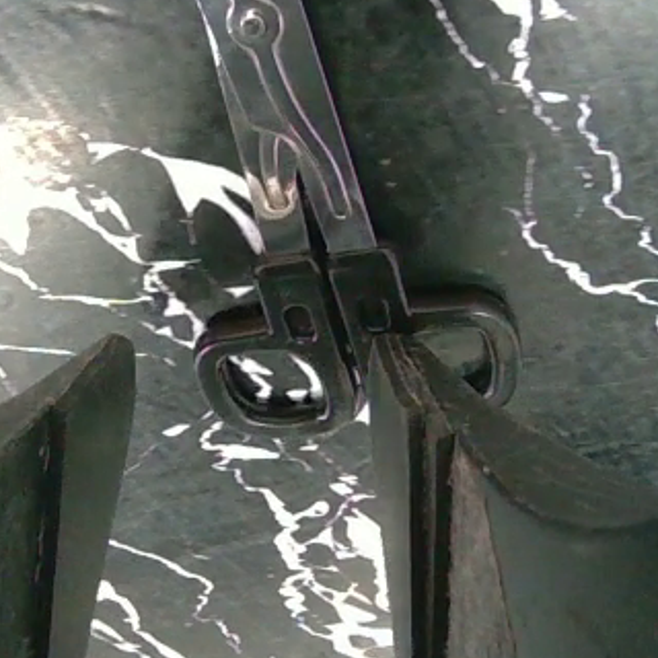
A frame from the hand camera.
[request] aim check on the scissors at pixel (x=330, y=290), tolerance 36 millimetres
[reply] Yes
